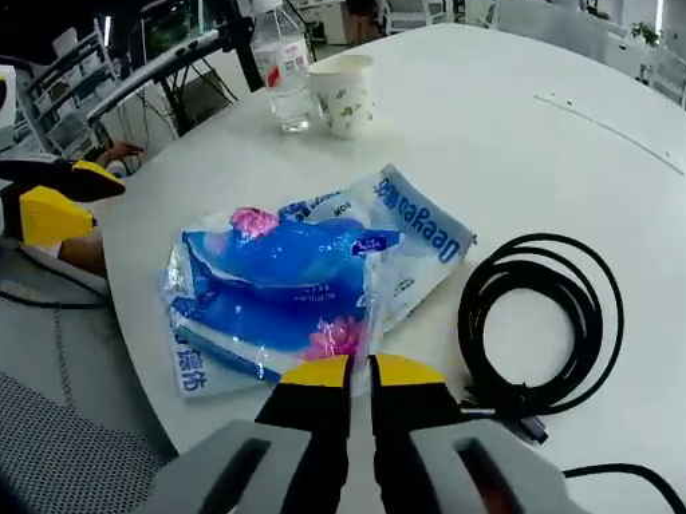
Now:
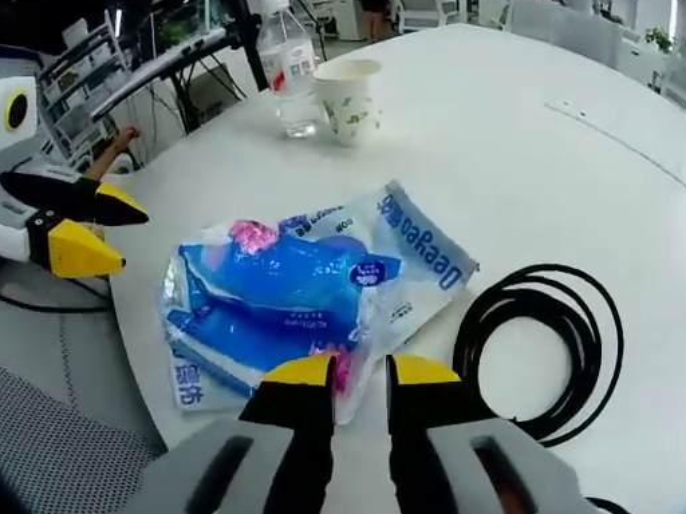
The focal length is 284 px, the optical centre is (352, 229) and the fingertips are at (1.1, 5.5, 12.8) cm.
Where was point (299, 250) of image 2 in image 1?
[301, 232]
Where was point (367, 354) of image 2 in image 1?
[373, 326]
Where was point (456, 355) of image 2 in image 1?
[460, 325]
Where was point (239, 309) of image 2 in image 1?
[245, 292]
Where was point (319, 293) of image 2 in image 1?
[325, 267]
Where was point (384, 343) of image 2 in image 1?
[390, 312]
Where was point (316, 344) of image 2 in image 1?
[325, 319]
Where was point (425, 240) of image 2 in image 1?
[422, 217]
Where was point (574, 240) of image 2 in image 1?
[566, 214]
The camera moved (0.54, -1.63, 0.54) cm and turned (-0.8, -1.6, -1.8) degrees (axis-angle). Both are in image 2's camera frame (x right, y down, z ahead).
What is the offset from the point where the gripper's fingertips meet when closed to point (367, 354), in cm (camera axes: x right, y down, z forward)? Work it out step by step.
Same point in image 1: (373, 326)
Lens distortion: too large to triangulate
Depth ≈ 14.5 cm
Right of the camera ≈ 0.8 cm
Down from the camera ≈ 6.8 cm
From the fingertips = (right, down, depth) − fingertips = (0.8, 6.8, 14.5) − (1.1, 5.5, 12.8) = (-0.3, 1.3, 1.7) cm
Between the fingers? no
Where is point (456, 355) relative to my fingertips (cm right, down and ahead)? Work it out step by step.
Same point in image 1: (460, 325)
Lens distortion: too large to triangulate
Depth ≈ 13.7 cm
Right of the camera ≈ 5.6 cm
Down from the camera ≈ 6.9 cm
From the fingertips = (right, down, depth) − fingertips = (5.6, 6.9, 13.7) − (1.1, 5.5, 12.8) = (4.5, 1.4, 0.9) cm
Between the fingers? maybe
